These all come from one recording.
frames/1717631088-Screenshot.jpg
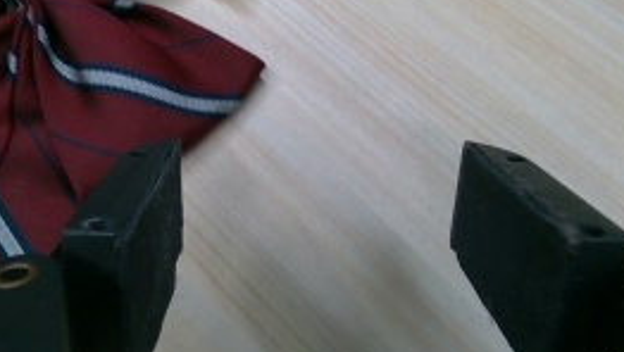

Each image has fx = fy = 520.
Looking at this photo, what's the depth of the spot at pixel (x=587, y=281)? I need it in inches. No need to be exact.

3 inches

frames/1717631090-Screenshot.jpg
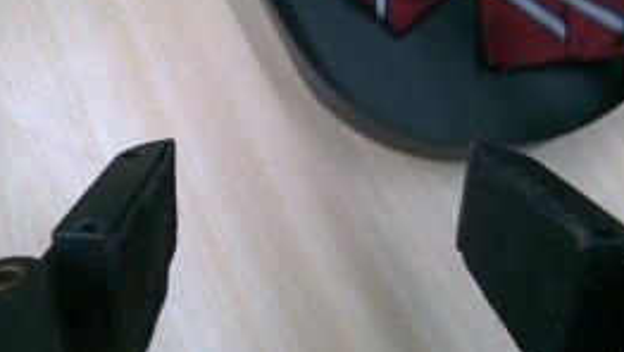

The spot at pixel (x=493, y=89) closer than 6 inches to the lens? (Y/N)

N

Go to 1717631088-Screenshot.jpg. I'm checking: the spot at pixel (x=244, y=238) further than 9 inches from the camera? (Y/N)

N

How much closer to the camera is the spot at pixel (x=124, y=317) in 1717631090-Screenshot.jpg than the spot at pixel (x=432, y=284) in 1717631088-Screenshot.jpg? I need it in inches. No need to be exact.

2 inches

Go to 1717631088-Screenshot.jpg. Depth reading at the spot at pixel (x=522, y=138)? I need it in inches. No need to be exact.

5 inches

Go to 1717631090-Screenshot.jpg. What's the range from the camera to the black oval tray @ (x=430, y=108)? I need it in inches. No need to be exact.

8 inches

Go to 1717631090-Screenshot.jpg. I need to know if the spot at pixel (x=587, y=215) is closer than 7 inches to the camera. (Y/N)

Y

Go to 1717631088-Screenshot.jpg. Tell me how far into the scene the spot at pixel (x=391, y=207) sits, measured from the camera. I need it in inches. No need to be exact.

5 inches

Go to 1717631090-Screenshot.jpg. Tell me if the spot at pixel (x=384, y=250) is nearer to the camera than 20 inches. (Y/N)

Y

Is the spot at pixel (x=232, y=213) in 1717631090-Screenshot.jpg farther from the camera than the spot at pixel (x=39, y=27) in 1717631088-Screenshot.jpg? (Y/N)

Y

